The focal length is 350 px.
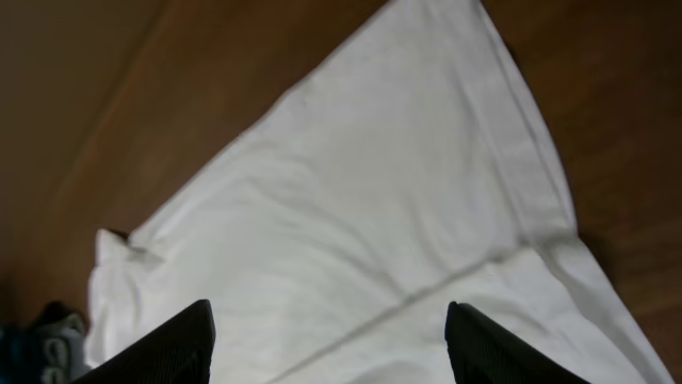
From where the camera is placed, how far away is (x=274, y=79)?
34.4 cm

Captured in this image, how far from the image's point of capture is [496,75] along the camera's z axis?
23.3 centimetres

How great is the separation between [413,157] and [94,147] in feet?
1.821

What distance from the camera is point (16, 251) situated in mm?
801

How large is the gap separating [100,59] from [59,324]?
18.55 inches

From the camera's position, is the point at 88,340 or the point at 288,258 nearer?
the point at 288,258

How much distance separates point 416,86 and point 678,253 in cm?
18.6

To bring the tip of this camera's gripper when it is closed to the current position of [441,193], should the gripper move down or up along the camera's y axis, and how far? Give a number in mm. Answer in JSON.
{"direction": "up", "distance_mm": 33}

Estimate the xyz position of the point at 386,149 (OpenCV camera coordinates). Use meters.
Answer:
(0.039, -0.033, 0.279)

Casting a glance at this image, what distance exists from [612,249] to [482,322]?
0.586ft

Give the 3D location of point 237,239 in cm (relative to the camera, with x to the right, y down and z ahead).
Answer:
(-11.1, 5.3, 37.9)

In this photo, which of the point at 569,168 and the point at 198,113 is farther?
the point at 198,113

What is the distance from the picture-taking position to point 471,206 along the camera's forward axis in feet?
0.800

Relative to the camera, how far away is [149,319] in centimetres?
48.5

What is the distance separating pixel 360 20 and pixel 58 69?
436mm

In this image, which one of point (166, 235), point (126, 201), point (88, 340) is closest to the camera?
point (166, 235)

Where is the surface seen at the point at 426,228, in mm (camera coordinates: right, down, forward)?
(68, 29, 263)

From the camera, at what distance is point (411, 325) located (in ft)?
0.886

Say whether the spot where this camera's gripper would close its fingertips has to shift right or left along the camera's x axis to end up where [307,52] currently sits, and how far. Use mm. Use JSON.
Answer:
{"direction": "left", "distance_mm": 28}

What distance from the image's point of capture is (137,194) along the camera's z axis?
0.495 m

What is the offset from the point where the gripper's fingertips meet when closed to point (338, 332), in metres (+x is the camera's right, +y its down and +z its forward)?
(0.001, 0.091, 0.214)

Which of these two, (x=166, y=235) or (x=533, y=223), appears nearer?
(x=533, y=223)

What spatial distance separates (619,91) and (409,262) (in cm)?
17.2

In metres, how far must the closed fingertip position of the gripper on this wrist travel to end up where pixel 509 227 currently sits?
0.178

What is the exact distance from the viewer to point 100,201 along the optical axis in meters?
0.561

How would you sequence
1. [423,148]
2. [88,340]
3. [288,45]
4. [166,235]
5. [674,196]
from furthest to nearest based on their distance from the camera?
1. [88,340]
2. [166,235]
3. [288,45]
4. [423,148]
5. [674,196]

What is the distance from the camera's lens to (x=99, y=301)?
56.8 cm
